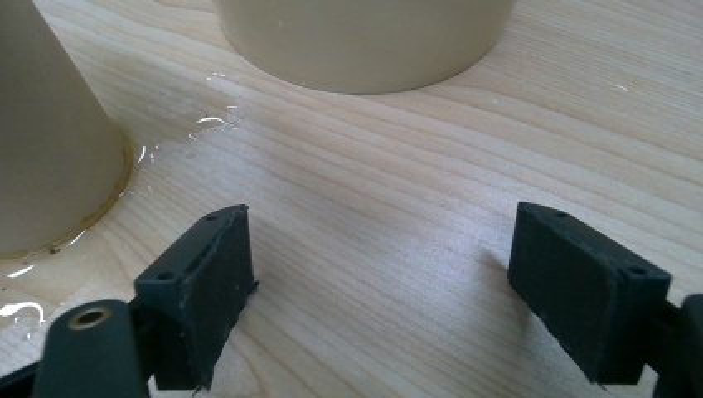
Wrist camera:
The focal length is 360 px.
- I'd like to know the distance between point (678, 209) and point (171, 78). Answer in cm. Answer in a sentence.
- Measured in 3D, the distance from point (678, 209) to point (171, 78) is 18.7 centimetres.
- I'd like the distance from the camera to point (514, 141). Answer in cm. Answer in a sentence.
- The depth of point (514, 141) is 12.9 centimetres.
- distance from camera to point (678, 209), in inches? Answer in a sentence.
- The estimated depth of point (678, 209) from the camera is 4.5 inches.
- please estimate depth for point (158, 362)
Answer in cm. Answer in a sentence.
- The distance between the lens and point (158, 362) is 6.0 centimetres.
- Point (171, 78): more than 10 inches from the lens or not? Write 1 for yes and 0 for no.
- 0
